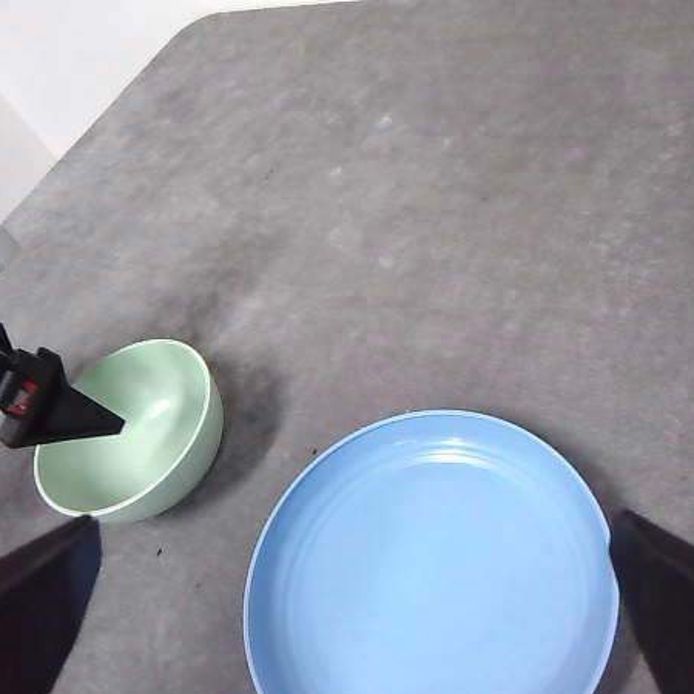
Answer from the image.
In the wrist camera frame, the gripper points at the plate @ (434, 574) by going down.
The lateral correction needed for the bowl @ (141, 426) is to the left.
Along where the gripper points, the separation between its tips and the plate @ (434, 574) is 21.0 centimetres.
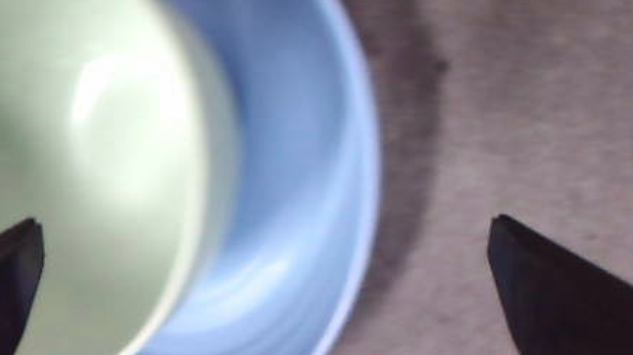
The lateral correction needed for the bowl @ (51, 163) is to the left.
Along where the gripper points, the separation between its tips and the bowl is 14.0 centimetres.
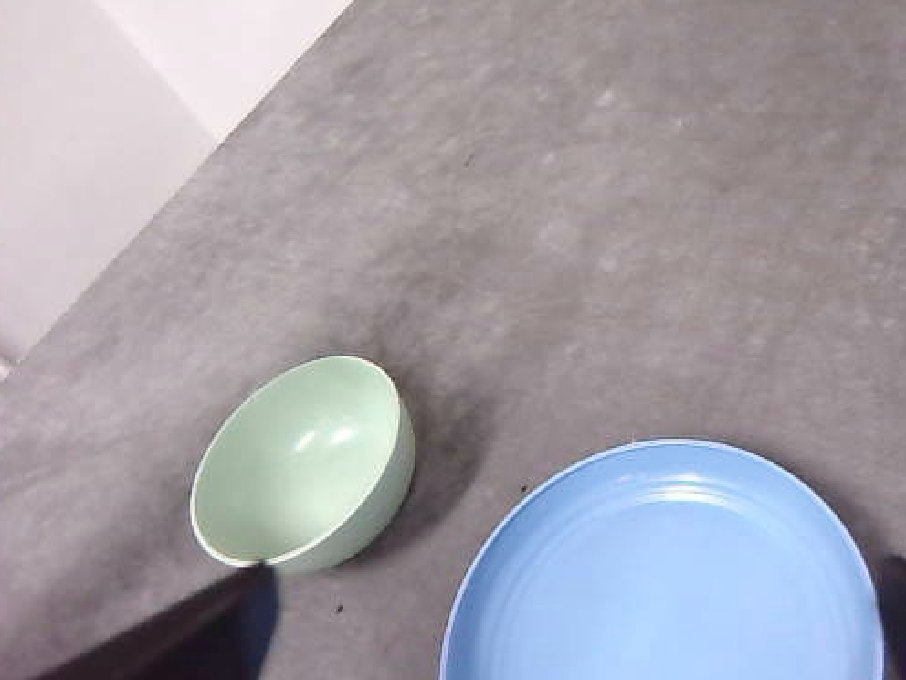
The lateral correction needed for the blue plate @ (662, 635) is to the right.
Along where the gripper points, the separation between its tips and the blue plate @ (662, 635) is 21.0 centimetres.
